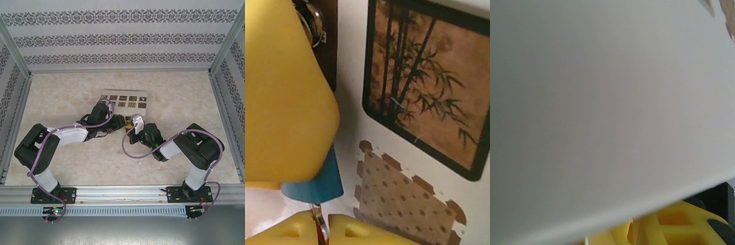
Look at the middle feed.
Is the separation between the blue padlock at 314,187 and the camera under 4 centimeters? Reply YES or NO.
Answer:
NO
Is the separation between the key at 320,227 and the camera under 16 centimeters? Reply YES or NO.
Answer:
YES
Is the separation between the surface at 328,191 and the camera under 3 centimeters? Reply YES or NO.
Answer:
NO
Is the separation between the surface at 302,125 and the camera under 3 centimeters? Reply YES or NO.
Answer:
NO
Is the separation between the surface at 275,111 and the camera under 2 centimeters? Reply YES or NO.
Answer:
NO
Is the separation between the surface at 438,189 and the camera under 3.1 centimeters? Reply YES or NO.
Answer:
NO
